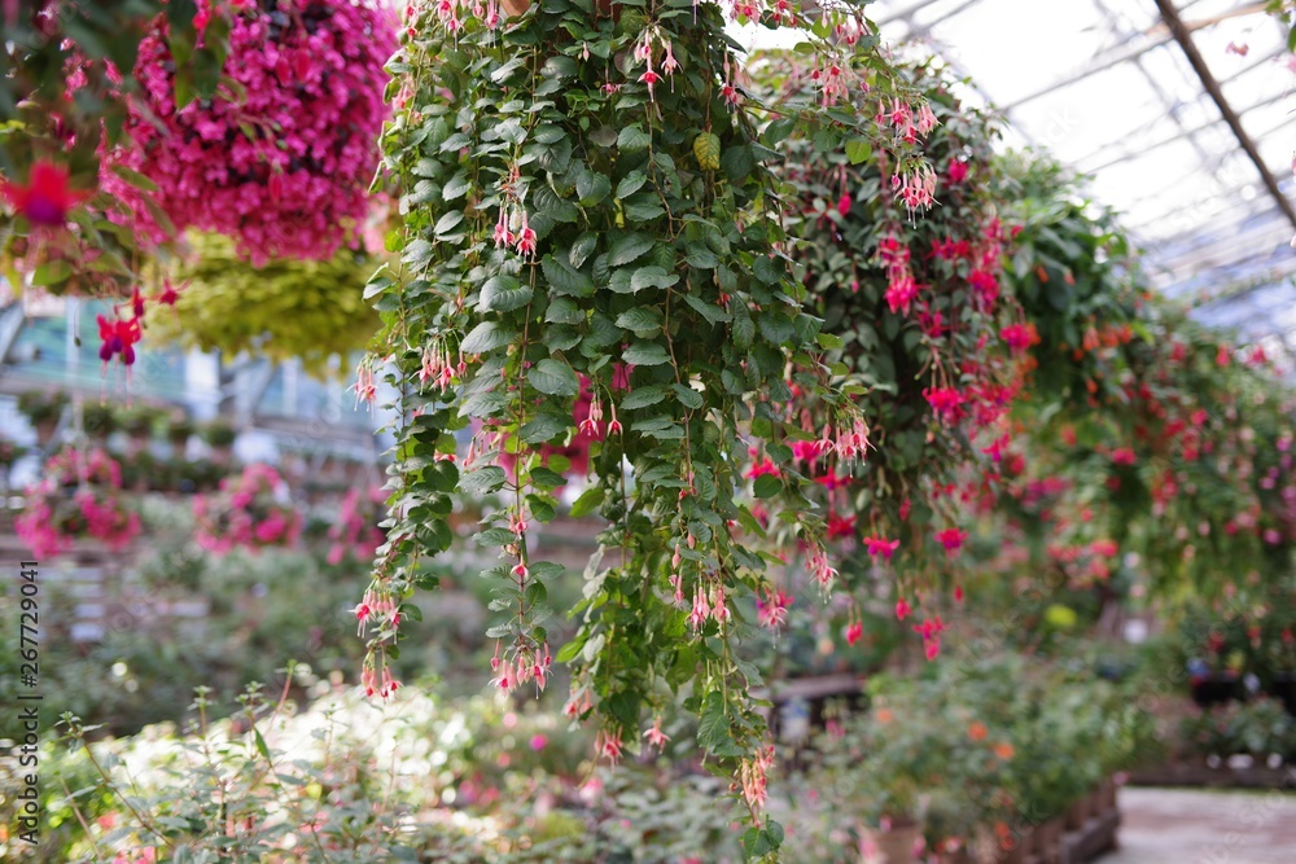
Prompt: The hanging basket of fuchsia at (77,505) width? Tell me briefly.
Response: Close to 1.5 feet.

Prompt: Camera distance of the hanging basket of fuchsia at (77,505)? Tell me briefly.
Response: That's 15.9 feet.

